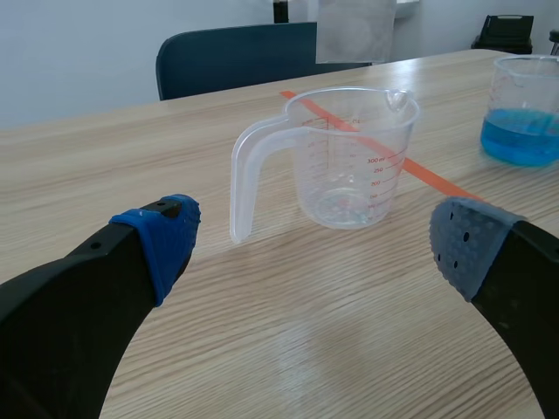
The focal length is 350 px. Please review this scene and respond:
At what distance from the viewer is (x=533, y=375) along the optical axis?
82 millimetres

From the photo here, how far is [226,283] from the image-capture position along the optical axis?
232 millimetres

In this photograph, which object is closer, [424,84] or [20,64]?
[424,84]

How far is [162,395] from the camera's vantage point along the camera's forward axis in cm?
17.2

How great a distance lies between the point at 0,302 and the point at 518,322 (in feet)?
0.360

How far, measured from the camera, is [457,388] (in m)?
0.167

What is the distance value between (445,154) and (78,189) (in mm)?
382

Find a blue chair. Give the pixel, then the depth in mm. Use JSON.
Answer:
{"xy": [237, 57], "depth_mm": 665}

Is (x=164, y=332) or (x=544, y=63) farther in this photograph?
(x=544, y=63)

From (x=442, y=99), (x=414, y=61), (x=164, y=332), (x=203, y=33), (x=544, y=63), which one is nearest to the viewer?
(x=164, y=332)

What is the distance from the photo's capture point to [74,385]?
0.227 ft

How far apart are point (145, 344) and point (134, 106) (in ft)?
1.497

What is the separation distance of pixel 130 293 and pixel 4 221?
29.8 cm

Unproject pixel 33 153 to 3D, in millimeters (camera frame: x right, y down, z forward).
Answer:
(-306, -77, 418)

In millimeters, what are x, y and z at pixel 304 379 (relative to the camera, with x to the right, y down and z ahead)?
(11, 84, 175)

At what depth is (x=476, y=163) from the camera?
347mm

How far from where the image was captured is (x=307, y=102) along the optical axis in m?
0.262

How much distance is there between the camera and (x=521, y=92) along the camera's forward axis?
30.1 centimetres
